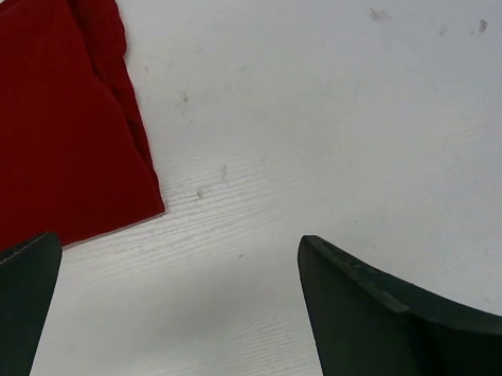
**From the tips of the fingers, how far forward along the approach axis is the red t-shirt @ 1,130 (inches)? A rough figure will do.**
Around 7 inches

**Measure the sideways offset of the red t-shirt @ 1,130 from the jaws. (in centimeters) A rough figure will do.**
Left by 15 centimeters

